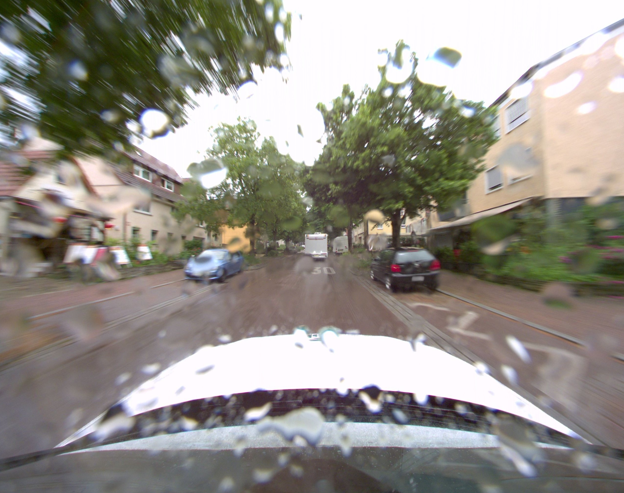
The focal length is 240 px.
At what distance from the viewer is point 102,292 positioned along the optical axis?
793cm

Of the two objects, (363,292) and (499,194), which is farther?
(499,194)

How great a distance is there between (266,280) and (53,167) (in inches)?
289

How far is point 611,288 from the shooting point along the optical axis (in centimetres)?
598

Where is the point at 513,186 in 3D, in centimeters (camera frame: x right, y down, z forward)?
(1067, -312, 1246)

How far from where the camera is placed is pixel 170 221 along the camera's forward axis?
20.8 metres

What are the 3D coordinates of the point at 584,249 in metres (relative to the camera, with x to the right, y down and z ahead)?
(9.13, 0.09, 7.88)

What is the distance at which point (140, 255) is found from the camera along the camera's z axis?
12.4 m

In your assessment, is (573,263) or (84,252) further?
(84,252)

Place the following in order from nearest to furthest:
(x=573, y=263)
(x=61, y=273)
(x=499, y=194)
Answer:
(x=573, y=263) → (x=61, y=273) → (x=499, y=194)

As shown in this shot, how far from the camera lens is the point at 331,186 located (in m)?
9.96

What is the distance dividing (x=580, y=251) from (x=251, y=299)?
10496mm

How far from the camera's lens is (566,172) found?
1050 centimetres

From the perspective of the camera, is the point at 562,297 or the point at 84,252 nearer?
the point at 562,297

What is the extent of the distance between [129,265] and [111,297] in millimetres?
5194

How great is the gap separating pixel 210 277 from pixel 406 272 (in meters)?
7.87

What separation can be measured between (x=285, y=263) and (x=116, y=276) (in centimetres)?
1171

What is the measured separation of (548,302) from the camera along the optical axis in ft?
18.4

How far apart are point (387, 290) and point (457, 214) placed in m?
11.8

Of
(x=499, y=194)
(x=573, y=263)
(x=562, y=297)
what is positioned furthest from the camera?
(x=499, y=194)

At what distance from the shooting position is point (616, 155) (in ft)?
33.9

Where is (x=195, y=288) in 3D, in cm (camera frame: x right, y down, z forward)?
(-439, 157, 906)

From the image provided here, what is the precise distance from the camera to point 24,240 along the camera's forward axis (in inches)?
406
